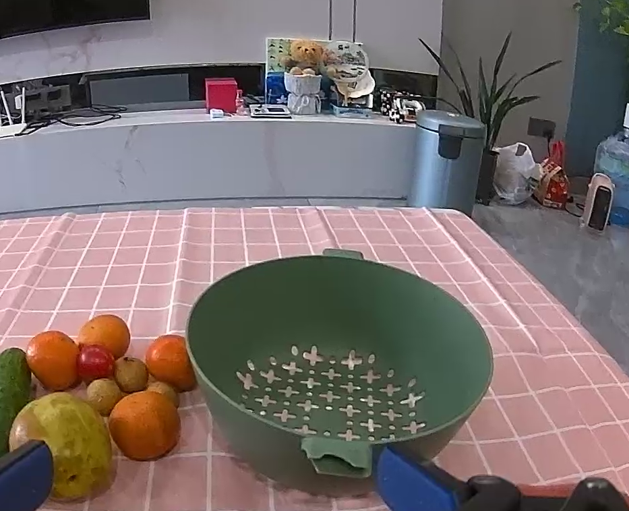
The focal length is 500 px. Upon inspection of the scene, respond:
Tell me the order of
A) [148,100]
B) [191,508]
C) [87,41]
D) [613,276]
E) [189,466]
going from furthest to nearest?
[148,100], [87,41], [613,276], [189,466], [191,508]

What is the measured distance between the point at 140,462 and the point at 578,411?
0.354 m

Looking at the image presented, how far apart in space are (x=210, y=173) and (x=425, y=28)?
3.680 ft

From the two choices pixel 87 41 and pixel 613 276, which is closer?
pixel 613 276

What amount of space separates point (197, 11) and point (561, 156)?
5.570 feet

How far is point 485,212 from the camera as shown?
1.999 meters

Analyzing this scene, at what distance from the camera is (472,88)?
2.137m

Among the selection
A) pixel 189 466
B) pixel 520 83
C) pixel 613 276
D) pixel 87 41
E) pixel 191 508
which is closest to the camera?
pixel 191 508

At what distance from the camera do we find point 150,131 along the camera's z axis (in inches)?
67.62

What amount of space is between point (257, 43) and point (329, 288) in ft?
5.764

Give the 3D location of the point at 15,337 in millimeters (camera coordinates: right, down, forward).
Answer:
(-269, 69, 396)

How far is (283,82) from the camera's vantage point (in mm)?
1967

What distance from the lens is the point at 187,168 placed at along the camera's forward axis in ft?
5.929

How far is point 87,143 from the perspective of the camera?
1687mm

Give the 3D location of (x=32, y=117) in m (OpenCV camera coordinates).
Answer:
(-1.115, -0.605, 1.782)

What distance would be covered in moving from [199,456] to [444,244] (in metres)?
0.447

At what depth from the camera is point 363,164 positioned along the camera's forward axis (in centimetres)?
192.8

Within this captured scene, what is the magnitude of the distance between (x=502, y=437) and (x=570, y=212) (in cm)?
212.4

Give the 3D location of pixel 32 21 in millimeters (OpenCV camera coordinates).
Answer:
(-1019, -949, 1576)

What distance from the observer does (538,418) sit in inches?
14.41

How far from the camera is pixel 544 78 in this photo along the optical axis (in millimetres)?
2177

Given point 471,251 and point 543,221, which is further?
point 543,221

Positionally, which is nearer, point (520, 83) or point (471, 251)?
point (471, 251)
